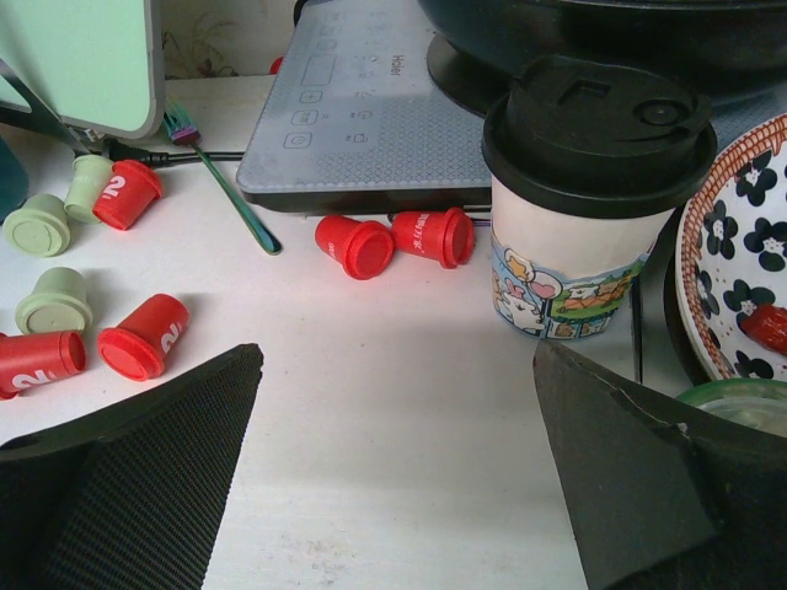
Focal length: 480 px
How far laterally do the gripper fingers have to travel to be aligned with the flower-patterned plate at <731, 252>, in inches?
right by 6.4
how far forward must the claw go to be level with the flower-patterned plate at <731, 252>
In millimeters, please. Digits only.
80
